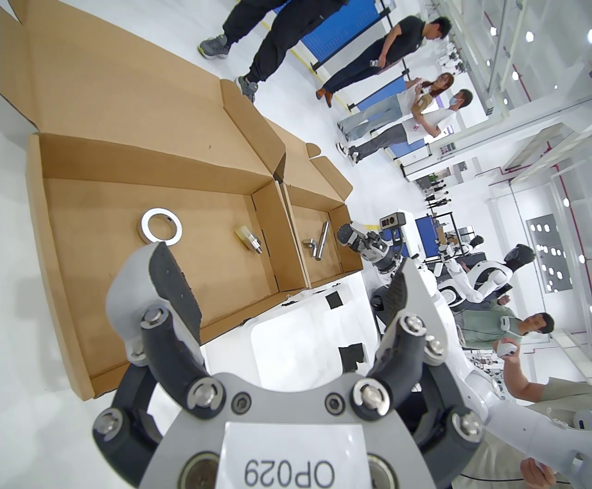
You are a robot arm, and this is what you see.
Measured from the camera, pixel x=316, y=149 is 0.72 meters away.
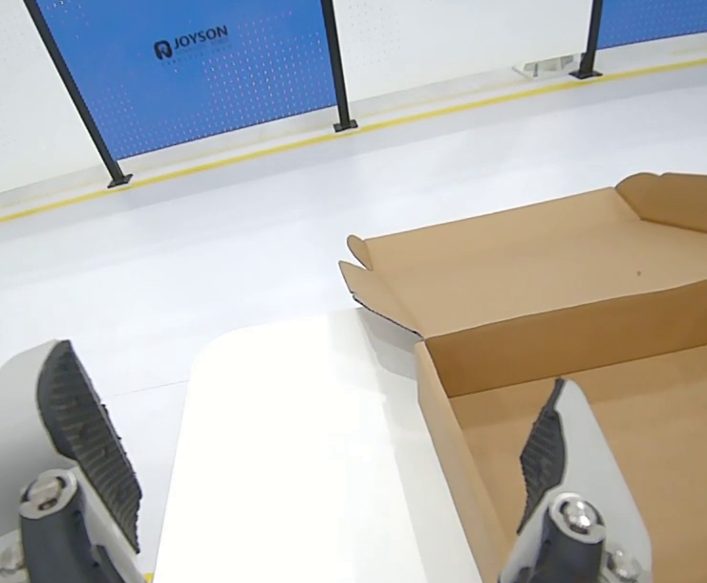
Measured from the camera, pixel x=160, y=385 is 1.46 meters away.
